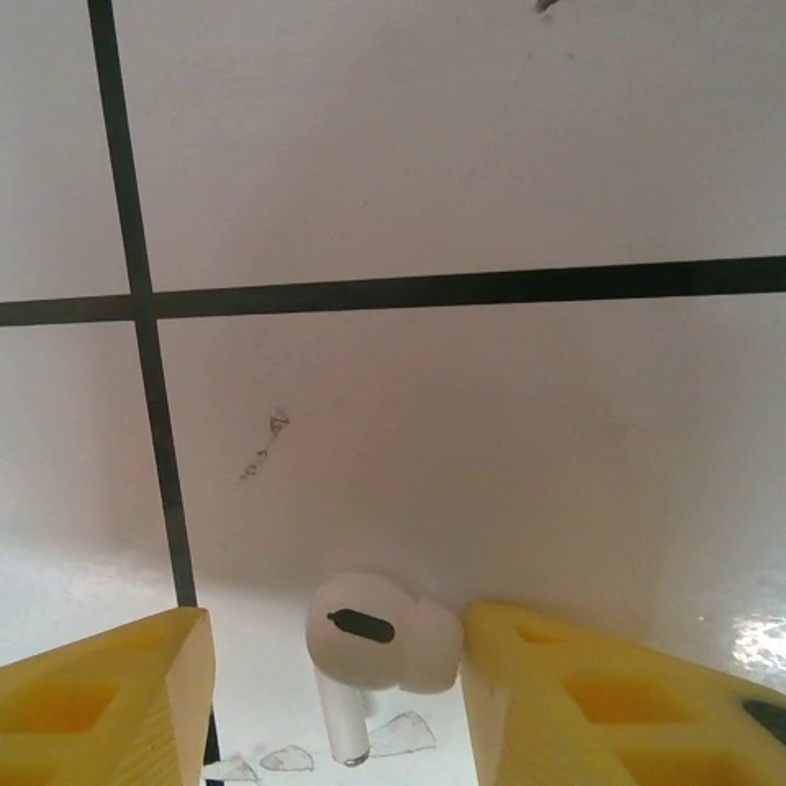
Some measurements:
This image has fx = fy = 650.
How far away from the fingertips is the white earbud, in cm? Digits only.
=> 0.9
